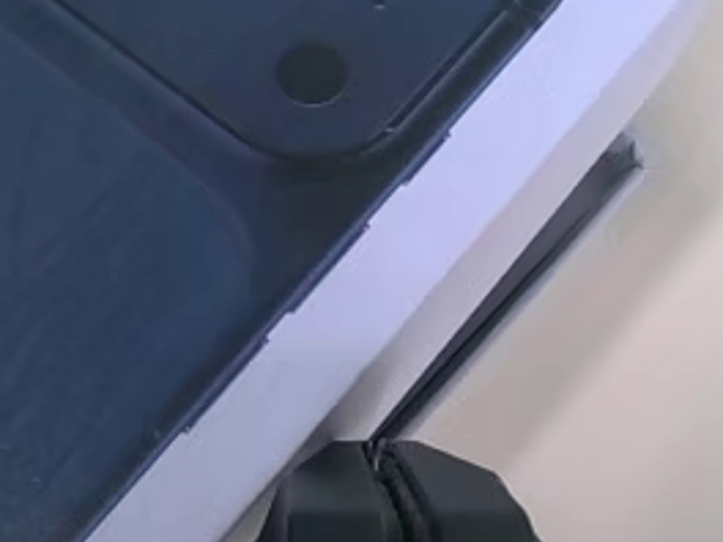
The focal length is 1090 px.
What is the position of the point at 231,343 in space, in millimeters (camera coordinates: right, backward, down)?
(-11, -92, 6)

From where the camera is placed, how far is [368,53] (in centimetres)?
10.1

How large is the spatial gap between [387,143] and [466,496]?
3.5cm

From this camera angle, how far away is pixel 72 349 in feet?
0.296

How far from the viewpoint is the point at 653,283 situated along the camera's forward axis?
166 millimetres

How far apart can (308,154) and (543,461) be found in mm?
76

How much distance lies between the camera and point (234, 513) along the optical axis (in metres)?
0.088

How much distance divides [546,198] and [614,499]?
65 millimetres

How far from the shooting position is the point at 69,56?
10.0cm

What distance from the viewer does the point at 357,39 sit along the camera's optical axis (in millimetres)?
102

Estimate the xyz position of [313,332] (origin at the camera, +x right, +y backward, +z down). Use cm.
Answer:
(-0.4, -9.3, 0.5)

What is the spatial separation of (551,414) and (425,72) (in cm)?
7.2

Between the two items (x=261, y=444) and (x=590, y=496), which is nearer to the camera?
(x=261, y=444)

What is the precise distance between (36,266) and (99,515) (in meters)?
0.023

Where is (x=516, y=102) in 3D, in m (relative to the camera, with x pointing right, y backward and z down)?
(0.014, -0.102, -0.015)

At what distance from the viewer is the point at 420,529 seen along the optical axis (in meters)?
0.074

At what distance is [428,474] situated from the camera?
3.28 inches

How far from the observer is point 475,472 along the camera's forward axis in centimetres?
8.5
